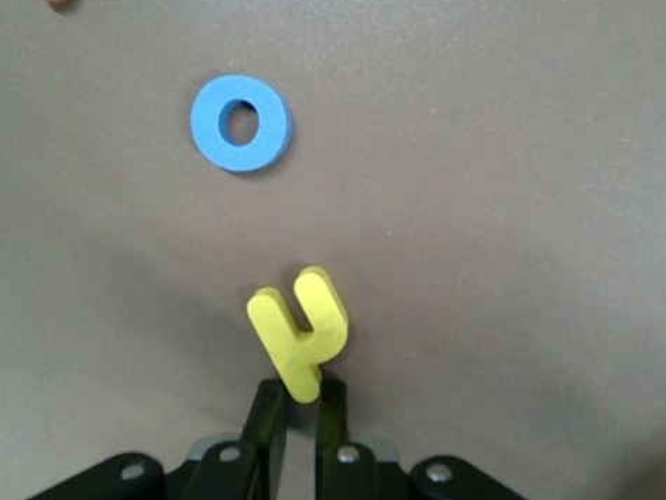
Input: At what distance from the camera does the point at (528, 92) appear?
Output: 13.9 cm
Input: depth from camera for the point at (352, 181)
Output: 14.8 cm
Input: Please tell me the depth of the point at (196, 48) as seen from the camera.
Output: 14.3 cm
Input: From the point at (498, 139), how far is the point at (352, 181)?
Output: 4.0 cm
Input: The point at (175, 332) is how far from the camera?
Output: 16.1 cm
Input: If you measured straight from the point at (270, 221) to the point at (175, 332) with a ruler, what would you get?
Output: 4.4 cm
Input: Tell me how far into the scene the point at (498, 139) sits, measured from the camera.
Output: 14.2 cm
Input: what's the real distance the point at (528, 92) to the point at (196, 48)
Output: 8.8 cm
